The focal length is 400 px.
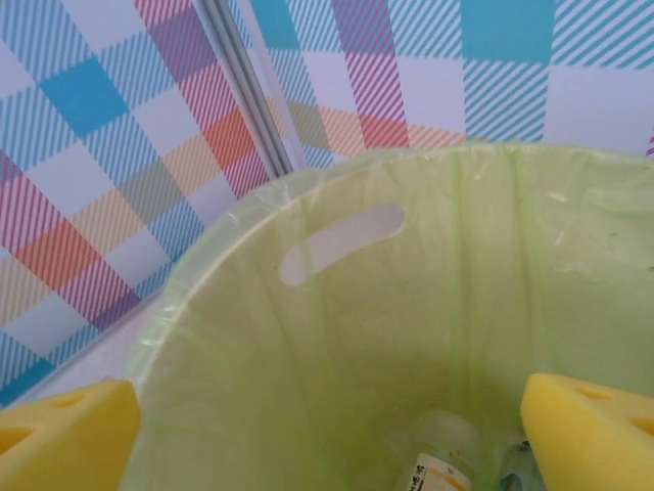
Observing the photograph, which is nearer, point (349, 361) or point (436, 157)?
point (436, 157)

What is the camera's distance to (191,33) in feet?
2.108

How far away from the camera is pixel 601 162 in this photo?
19.1 cm

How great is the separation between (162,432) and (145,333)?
1.77 inches

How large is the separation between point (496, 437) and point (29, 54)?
27.76 inches

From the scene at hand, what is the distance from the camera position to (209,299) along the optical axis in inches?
8.05

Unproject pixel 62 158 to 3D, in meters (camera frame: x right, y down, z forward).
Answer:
(-0.380, -0.130, 0.583)

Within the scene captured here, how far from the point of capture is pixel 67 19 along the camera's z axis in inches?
20.95

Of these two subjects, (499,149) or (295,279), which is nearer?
(499,149)

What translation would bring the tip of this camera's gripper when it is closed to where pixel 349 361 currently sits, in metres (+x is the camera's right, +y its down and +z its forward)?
(0.020, 0.055, 0.221)

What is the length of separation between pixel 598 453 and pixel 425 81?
46.0 cm

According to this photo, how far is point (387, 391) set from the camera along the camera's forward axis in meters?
0.360

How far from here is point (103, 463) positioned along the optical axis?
0.080m

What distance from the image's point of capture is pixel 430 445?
1.123 ft

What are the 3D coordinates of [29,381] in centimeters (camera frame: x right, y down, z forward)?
(-49.1, 22.4, 66.6)

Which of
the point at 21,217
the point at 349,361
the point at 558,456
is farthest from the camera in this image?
the point at 21,217

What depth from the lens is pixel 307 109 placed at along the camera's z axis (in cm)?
66.9

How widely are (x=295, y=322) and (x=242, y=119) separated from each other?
59.5 cm

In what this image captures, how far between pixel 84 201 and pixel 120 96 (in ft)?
0.559

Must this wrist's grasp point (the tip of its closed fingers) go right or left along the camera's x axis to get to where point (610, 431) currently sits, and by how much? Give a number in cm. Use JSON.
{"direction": "right", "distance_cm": 4.6}

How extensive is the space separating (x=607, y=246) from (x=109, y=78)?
64.8 centimetres

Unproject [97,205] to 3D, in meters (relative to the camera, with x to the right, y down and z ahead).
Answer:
(-0.360, -0.067, 0.639)

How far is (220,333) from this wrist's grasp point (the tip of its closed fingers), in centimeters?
13.0

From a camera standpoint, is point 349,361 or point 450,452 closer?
point 349,361

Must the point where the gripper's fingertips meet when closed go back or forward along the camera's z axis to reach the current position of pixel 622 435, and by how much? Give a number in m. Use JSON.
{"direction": "back", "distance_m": 0.029}

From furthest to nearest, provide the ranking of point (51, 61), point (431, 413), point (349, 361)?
point (51, 61) > point (431, 413) > point (349, 361)

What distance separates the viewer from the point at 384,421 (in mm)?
372
